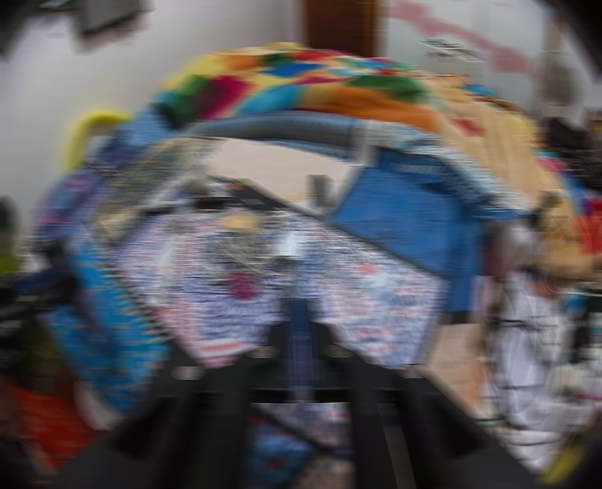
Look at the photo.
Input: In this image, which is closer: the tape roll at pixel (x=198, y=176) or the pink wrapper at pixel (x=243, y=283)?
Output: pink wrapper
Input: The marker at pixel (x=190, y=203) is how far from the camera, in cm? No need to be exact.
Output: 24
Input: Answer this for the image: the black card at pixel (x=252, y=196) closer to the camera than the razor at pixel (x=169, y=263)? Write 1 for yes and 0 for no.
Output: 0
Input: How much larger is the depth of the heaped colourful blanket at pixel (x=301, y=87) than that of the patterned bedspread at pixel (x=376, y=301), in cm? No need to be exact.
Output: 16
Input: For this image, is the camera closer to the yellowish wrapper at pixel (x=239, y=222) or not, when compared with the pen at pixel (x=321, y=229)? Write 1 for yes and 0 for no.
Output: 1
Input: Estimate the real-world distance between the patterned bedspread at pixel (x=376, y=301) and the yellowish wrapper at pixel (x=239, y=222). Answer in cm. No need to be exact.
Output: 13
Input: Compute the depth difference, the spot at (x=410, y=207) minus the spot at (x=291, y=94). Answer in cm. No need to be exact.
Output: -12
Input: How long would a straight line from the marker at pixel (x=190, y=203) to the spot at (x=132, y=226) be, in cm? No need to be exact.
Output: 9
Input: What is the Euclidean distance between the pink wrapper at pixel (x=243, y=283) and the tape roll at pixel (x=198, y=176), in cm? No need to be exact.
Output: 14
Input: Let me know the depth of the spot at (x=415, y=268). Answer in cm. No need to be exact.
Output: 19
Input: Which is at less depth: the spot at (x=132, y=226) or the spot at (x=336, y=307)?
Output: spot at (x=336, y=307)
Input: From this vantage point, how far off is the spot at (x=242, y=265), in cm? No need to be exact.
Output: 19
